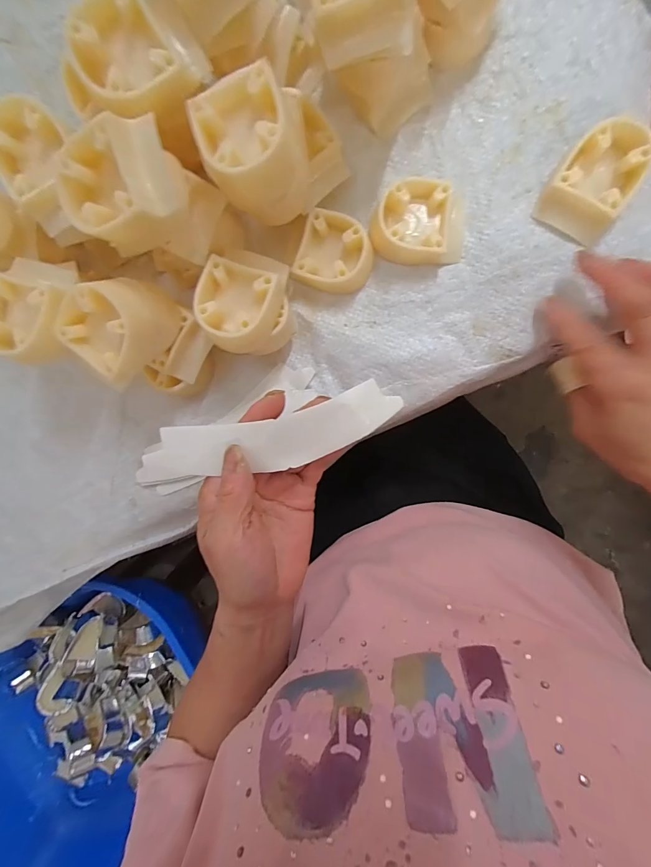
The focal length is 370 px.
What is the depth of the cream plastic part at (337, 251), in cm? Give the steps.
Edges: (346, 215), (323, 291)
Physical size ≈ 5.6 cm
Size in pixels = √((346 − 323)² + (291 − 215)²) = 79 px
Distance from the camera = focal length × physical size ÷ size in pixels = 370 × 5.6 ÷ 79 = 26.2 cm
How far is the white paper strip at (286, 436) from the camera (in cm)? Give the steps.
Edges: (136, 478), (397, 396)
Physical size ≈ 16.0 cm
Size in pixels = √((397 − 136)² + (478 − 396)²) = 274 px
Distance from the camera = focal length × physical size ÷ size in pixels = 370 × 16.0 ÷ 274 = 21.6 cm
